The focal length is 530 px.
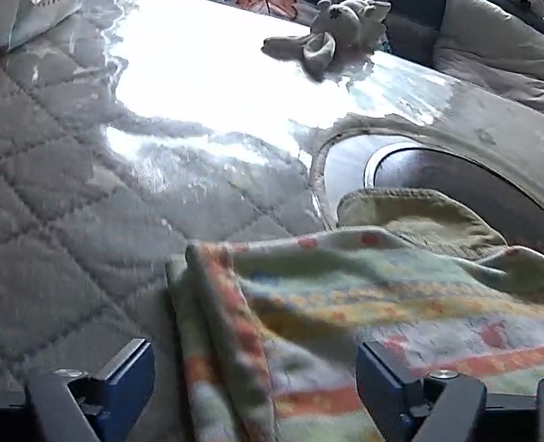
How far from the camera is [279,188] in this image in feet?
1.008

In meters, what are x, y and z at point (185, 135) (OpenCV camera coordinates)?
(-0.053, -0.053, 0.317)

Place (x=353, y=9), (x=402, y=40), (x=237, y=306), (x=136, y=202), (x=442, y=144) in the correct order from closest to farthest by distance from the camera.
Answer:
(x=237, y=306)
(x=136, y=202)
(x=442, y=144)
(x=353, y=9)
(x=402, y=40)

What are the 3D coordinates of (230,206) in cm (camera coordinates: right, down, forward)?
(-2.2, -0.8, 27.8)

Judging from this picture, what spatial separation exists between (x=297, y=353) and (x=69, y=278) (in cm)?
9.8

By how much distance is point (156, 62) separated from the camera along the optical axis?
0.382 metres

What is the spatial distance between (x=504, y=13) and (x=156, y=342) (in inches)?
81.40

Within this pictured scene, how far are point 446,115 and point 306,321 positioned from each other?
1.256 feet

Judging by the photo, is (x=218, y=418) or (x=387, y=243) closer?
(x=218, y=418)

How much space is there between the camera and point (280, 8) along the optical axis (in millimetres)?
1511

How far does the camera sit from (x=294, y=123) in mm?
379

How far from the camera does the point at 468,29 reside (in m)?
1.819

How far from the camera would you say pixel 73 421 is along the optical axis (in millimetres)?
79

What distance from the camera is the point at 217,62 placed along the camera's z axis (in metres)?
0.418

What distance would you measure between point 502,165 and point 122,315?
0.410 meters

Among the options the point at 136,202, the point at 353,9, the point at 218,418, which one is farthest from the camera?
the point at 353,9

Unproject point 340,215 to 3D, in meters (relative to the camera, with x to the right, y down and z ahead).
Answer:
(0.039, -0.003, 0.300)

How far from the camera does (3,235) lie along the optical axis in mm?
208

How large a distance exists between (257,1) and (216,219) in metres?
1.409

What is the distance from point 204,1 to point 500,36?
1678mm

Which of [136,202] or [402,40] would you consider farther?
[402,40]

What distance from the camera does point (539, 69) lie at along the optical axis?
1.879m

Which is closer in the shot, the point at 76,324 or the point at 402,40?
the point at 76,324
